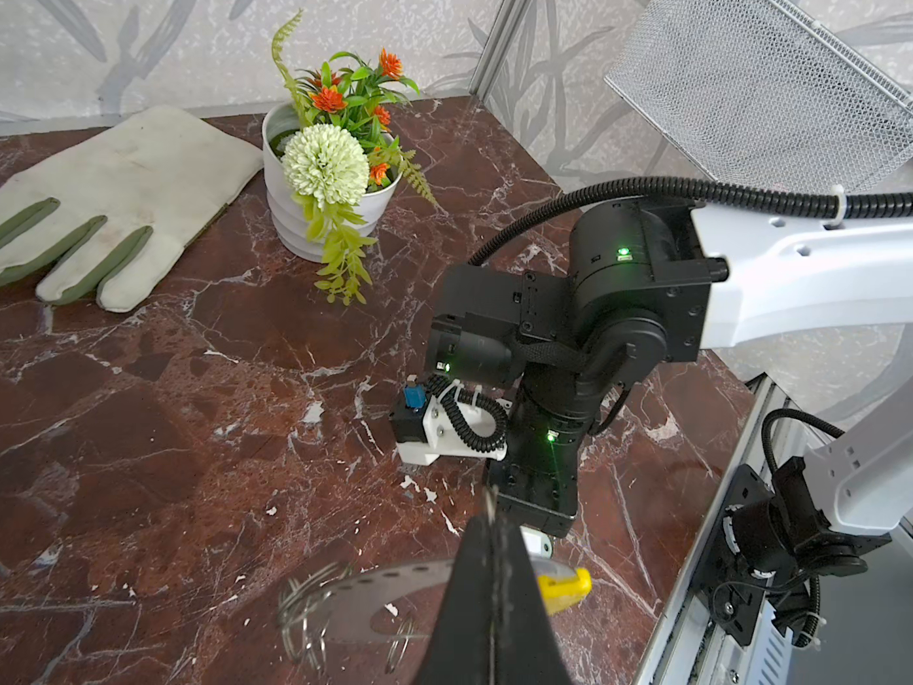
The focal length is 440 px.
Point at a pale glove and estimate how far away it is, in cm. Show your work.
Pixel: (109, 208)
Opposite edges: (53, 155), (161, 277)
Span in the image = sqrt((161 - 53)^2 + (277 - 155)^2) = 163 px
True span ≈ 15.2 cm
Distance = focal length * true span / span in the image = 440 * 15.2 / 163 = 41.0 cm
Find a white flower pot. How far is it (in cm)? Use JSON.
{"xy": [279, 121], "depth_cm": 43.1}
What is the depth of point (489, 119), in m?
0.830
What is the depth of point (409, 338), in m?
0.481
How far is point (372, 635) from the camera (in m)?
0.320
